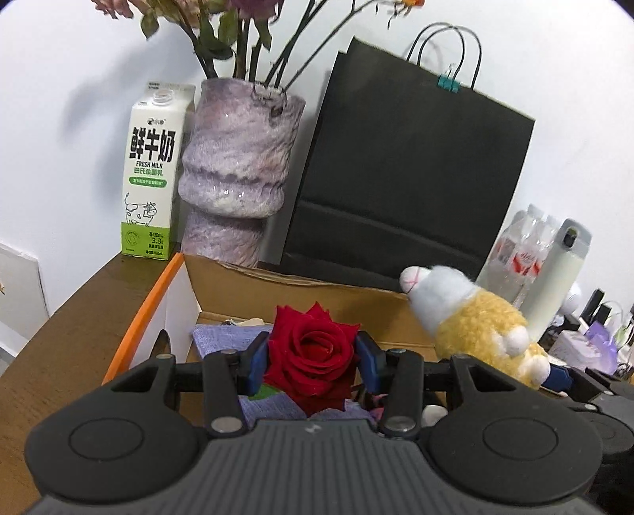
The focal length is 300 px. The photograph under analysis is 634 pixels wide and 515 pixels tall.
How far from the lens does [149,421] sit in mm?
54

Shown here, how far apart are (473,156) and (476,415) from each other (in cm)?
33.6

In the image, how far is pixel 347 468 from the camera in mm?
46

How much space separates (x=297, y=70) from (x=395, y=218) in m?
0.246

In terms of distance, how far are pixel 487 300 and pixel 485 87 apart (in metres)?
0.398

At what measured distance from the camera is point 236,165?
290 millimetres

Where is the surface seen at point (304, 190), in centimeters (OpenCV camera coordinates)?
(-1.2, -8.3, 32.2)

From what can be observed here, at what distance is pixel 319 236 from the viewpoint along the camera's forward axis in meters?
0.346

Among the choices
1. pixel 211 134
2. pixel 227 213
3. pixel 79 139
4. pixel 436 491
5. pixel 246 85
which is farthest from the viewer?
pixel 79 139

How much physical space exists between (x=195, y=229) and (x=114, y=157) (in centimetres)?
24.4

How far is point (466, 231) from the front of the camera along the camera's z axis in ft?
1.110

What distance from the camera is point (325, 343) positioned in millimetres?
137

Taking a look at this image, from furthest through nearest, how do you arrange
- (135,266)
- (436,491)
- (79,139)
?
(79,139) → (135,266) → (436,491)

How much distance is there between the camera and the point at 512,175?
298 millimetres

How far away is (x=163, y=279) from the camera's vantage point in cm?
21.7

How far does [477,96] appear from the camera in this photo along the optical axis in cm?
27.9

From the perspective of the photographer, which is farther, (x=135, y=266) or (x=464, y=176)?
(x=135, y=266)

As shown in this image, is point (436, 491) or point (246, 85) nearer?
point (436, 491)

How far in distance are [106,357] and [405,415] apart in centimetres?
26.0

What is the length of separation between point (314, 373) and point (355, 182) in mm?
248

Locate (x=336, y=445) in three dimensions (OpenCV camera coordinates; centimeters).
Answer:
(0.4, 3.7, 5.3)

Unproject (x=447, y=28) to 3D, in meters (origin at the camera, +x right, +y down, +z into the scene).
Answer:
(0.205, -0.365, 0.311)

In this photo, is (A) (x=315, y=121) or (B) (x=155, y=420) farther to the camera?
(A) (x=315, y=121)
